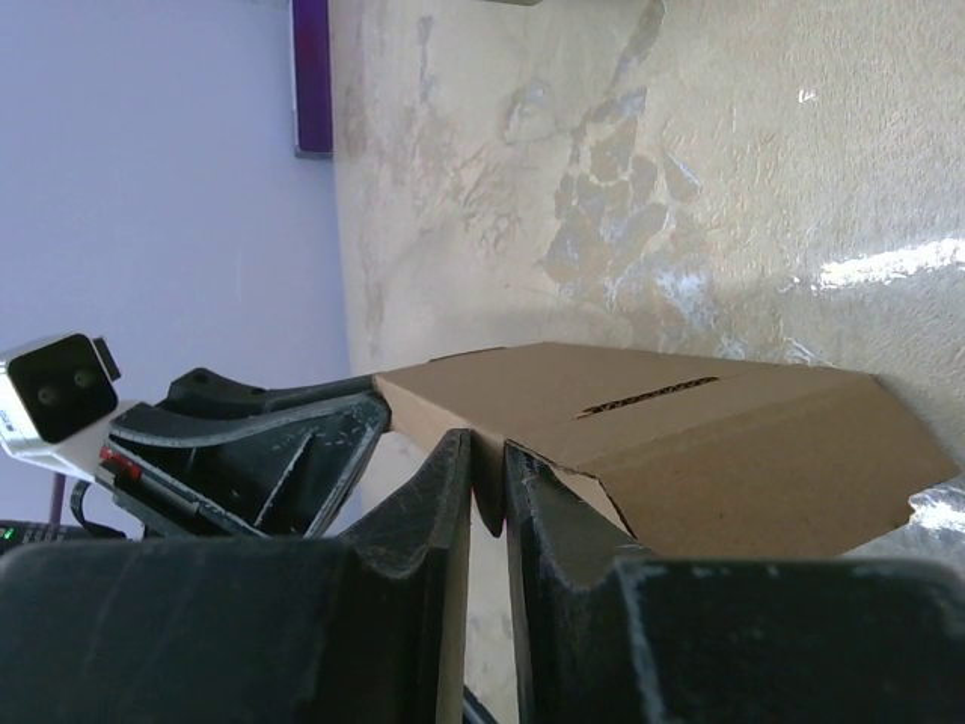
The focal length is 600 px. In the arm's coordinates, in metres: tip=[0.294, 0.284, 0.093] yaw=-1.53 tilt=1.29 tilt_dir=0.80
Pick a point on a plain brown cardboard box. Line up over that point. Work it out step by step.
Plain brown cardboard box: pixel (718, 456)
Spot straight below the gripper: (731, 420)
Gap right in the image ≈ 0.050 m (measured in the arm's xy plane; from this camera angle, the point appears left of the landing spot)
Gap up in the image ≈ 0.005 m (measured in the arm's xy plane; from this camera angle, the point appears below the landing spot)
Image right, in the arm's axes = (cos(yaw), sin(yaw)) = (cos(-1.53), sin(-1.53)) = (0.041, -0.999)
Image up, in the arm's axes = (-sin(yaw), cos(yaw)) = (0.999, 0.041)
Move = gap right · image right + gap up · image up = 0.050 · (0.041, -0.999) + 0.005 · (0.999, 0.041) = (0.007, -0.050) m
New position = tip + move = (0.294, 0.284) + (0.007, -0.050) = (0.301, 0.234) m
Length of the move = √(0.007² + (-0.050)²) = 0.050 m
Already lined up (within 0.02 m)? 0.050 ≥ 0.02, so no
